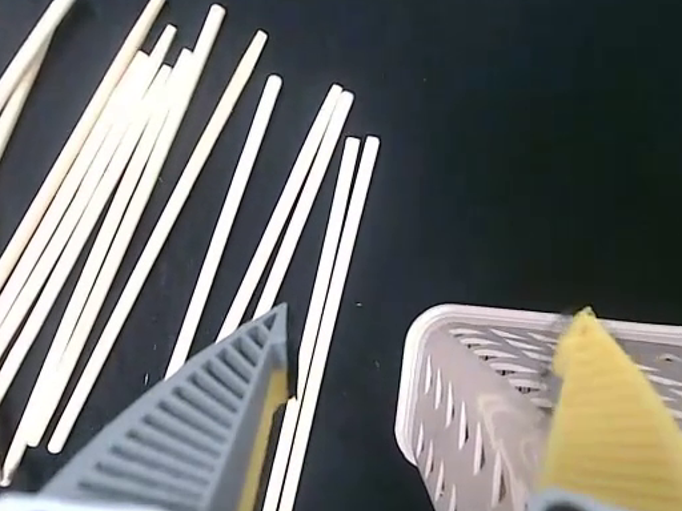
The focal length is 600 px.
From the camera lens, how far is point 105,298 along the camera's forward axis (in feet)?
0.81

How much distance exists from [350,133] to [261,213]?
50 mm

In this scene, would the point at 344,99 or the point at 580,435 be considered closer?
the point at 580,435

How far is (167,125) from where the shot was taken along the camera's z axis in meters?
0.24

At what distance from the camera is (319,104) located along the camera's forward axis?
0.25 metres

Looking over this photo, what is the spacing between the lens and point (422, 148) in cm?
25.2

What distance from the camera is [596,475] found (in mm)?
87

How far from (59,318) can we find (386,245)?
138 millimetres

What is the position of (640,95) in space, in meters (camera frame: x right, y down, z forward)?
(0.126, -0.068, 0.258)

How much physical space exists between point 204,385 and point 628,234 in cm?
22.0

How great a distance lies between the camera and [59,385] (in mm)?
247

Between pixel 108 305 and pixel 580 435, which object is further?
pixel 108 305

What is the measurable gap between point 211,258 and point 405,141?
9.4cm

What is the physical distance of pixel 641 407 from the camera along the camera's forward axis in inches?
3.90

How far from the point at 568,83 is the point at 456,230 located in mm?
77

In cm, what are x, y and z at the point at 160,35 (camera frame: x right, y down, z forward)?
(-7.2, -8.8, 23.6)

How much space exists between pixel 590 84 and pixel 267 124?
137mm

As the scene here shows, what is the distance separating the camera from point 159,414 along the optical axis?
98 millimetres

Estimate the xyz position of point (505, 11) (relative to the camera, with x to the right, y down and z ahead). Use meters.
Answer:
(0.068, -0.101, 0.249)

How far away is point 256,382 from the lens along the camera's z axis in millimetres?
108
